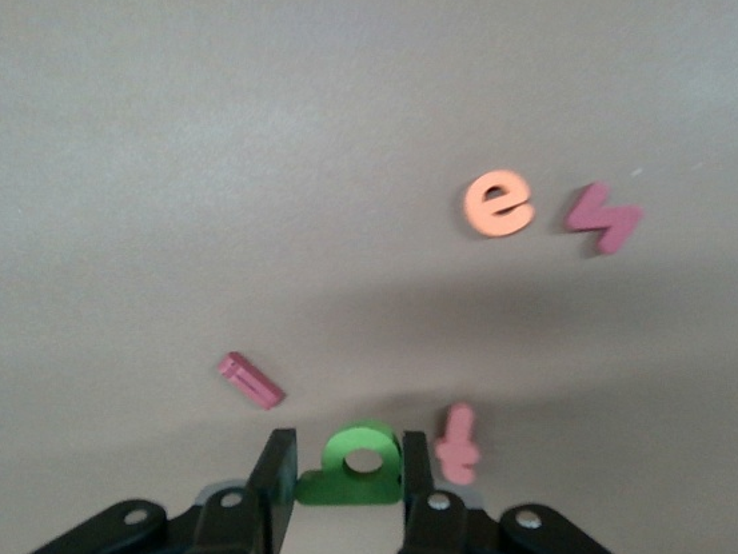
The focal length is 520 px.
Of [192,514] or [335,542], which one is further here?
[335,542]

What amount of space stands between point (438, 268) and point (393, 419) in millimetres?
68

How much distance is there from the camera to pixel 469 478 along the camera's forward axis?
217mm

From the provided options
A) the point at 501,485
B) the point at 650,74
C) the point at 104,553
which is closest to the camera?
the point at 104,553

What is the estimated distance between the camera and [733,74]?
0.20 m

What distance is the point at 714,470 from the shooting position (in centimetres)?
22.1

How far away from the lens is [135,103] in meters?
0.21

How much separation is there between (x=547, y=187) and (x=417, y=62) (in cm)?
7.4

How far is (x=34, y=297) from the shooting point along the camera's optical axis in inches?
8.67

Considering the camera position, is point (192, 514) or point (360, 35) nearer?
point (192, 514)

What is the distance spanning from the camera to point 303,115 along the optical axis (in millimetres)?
209

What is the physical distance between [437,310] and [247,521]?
0.409 ft

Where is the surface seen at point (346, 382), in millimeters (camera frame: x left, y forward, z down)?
(10, 221, 45)

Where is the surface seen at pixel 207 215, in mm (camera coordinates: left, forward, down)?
(66, 215, -25)

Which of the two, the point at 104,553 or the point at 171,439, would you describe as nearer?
the point at 104,553

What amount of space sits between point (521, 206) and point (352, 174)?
0.226ft

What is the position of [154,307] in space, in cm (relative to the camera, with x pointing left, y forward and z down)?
(9.0, 22.0, 1.3)

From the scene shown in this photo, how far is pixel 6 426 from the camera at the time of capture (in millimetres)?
227

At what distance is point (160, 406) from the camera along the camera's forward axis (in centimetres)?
22.4

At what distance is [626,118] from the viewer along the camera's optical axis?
0.675ft

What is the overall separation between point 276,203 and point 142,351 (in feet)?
0.28

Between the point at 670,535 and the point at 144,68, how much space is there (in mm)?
301

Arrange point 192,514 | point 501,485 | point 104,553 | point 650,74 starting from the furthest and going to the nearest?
1. point 501,485
2. point 650,74
3. point 192,514
4. point 104,553
